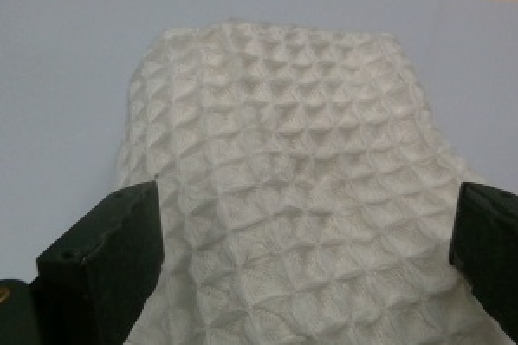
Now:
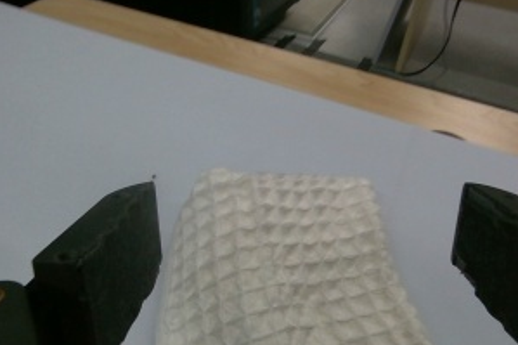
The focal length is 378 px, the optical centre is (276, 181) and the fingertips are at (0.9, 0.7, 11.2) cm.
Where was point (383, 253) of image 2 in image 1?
[428, 138]
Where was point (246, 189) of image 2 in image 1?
[216, 41]
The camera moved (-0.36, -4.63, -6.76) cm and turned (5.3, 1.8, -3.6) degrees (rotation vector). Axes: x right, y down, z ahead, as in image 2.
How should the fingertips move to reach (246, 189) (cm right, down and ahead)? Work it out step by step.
In image 1: (216, 41)
Lens distortion: small
Without the rotation = (216, 41) rotated by (-5.3, -1.8, 3.6) degrees = (213, 75)
Shift in y = 75 - 189 = -114 px
Pixels from centre = 75 - 181 = -106 px
Depth = (focal length * move down - pixels from centre * move ahead) / shift = (378 * (-4.63) - (-106) * (-6.76)) / (-114) = (-1750.14 - 716.56) / (-114) = -2466.7 / (-114) = 21.6 cm
Right of the camera = (x - centre x) * depth / focal length = (246 - 276) * 21.6 / 378 = -1.7 cm
Down from the camera = (y - centre y) * depth / focal length = (189 - 181) * 21.6 / 378 = 0.5 cm
Offset = (right, down, depth) - fingertips = (-1.7, 0.5, 21.6) - (0.9, 0.7, 11.2) = (-2.6, -0.2, 10.4) cm
Between the fingers? no
